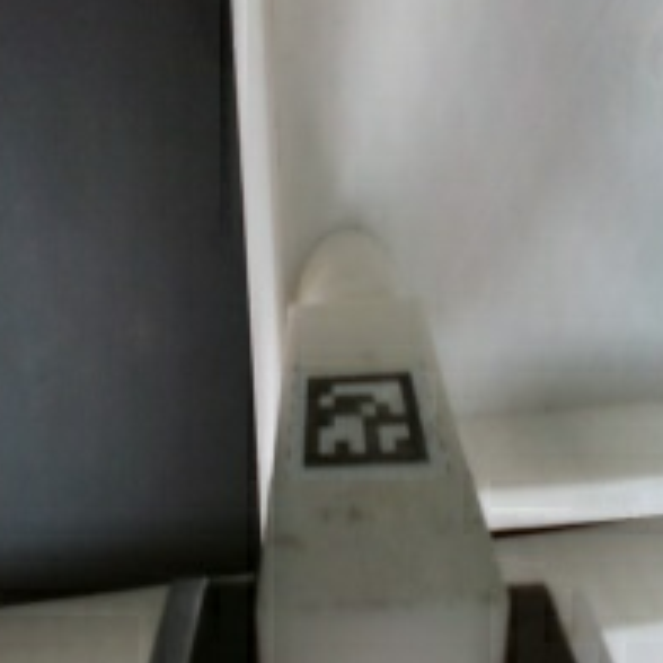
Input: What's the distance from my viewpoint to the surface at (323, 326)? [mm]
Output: About 103mm
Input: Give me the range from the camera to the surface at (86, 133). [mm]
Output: About 147mm
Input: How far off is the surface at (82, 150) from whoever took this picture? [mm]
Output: About 148mm
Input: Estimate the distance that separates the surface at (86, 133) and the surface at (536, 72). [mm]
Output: About 123mm
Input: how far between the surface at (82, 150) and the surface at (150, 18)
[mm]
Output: About 28mm
